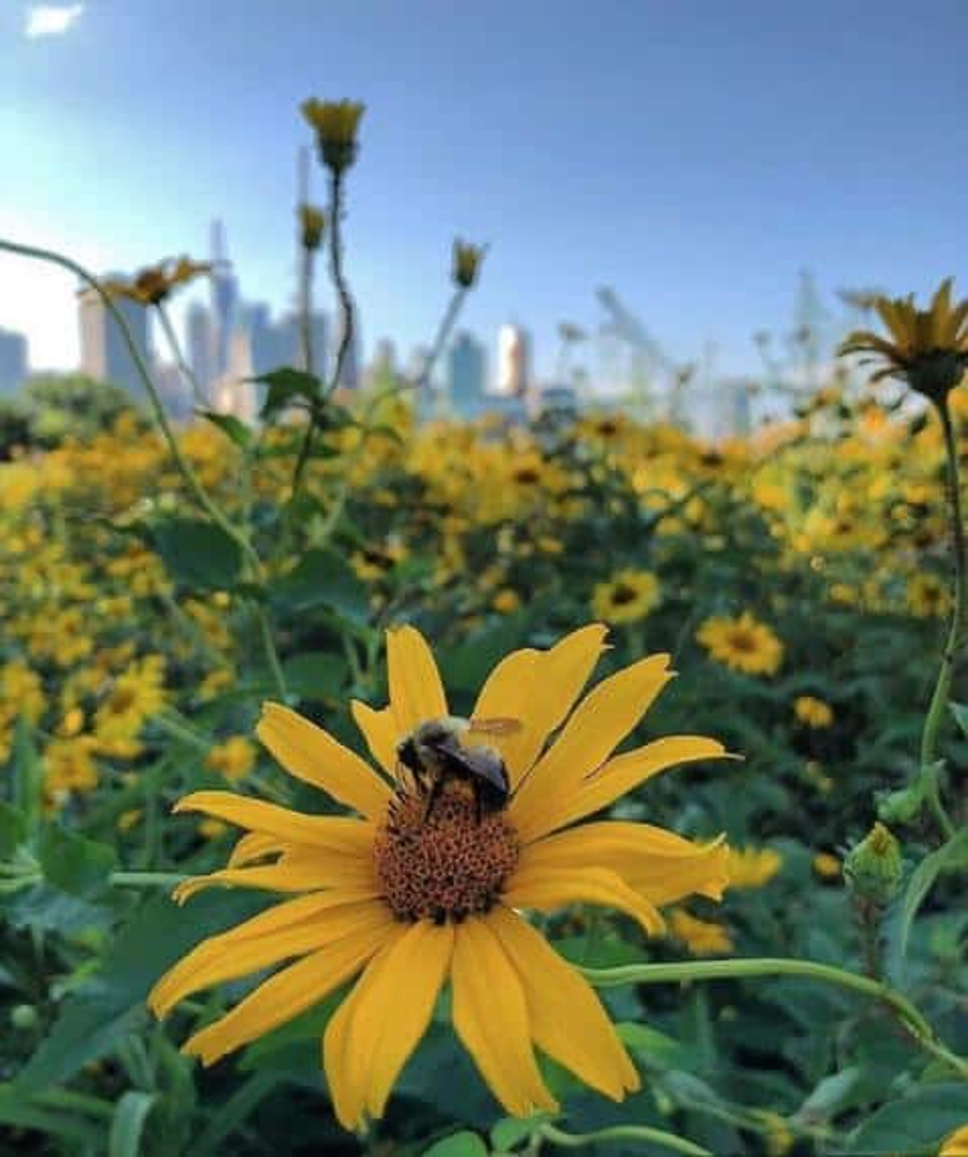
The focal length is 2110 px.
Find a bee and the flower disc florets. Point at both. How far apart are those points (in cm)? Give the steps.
Bee: at (458, 760), depth ≈ 25.8 cm
Flower disc florets: at (442, 856), depth ≈ 26.1 cm
Gap in the image plane ≈ 1.2 cm
Depth gap = 26.1 - 25.8 = 0.3 cm
Distance = √(gap in the image plane² + depth gap²) = √(1.2² + 0.3²) = 1.2 cm
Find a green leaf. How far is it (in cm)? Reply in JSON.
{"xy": [126, 983], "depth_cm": 32.1}
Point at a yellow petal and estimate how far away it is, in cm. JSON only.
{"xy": [264, 945], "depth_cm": 24.8}
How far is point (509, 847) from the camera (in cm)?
26.1
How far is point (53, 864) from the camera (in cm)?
33.3
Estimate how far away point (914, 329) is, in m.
0.326
